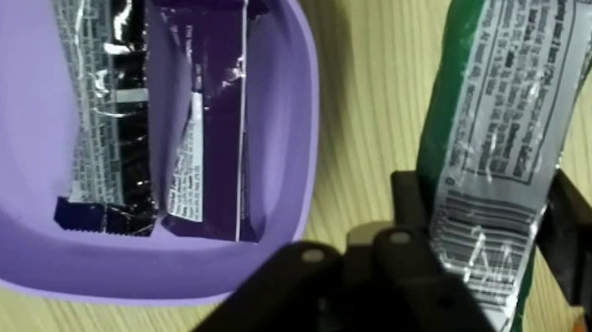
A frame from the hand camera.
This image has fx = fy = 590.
> How far into the scene is the green bar @ (528, 53), counting from the camera? Reply in plain English.
I'd say 13.3 centimeters.
> Now find how far the plate @ (0, 70) is from the point at (303, 198). Reply in plain English.
I get 15.4 centimeters.
> Estimate the distance from the camera to the plate @ (0, 70). Reply in plain English.
Approximately 29.6 centimeters.
> How far back from the lens is the point at (145, 7)? Reply in plain English.
The point at (145, 7) sits about 24.6 centimeters away.
> How far off is the point at (303, 198) from whoever took this picture? Reply in plain English.
I'd estimate 28.1 centimeters.
> Checking: how far is the point at (88, 260) from my camera right now? Reply in plain English.
About 32.7 centimeters from the camera.
> So how far away from us is the point at (409, 224) in this picture? Reply in plain English.
It's about 13.8 centimeters away.
> Camera distance of the point at (245, 329)? Reply in plain English.
Approximately 10.0 centimeters.
